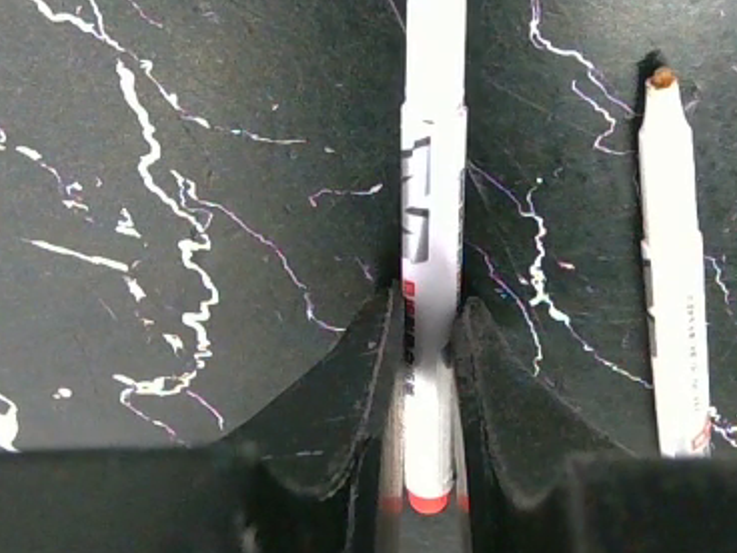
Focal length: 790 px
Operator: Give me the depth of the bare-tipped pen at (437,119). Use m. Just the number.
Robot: 0.120
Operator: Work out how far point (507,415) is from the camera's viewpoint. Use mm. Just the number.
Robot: 86
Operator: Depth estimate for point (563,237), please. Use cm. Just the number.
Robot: 13.6
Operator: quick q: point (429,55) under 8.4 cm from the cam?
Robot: No.
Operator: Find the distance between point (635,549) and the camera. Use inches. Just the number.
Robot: 1.3
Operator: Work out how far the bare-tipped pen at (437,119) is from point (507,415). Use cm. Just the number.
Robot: 5.2
